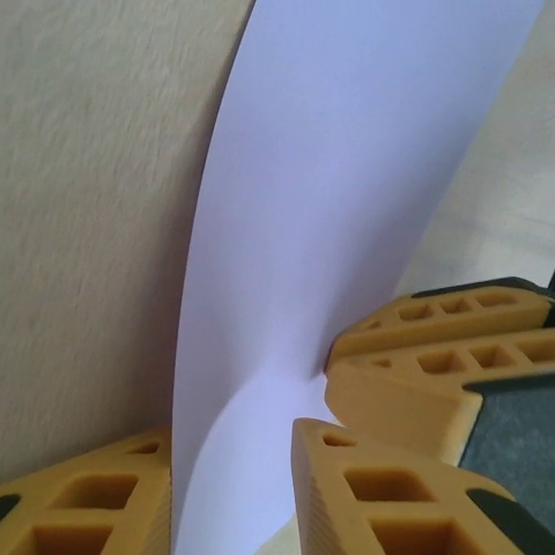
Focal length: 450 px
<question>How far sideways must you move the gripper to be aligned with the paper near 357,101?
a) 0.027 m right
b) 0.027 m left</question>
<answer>a)</answer>
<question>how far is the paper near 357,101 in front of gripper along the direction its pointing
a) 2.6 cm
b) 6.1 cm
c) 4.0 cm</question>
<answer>c)</answer>
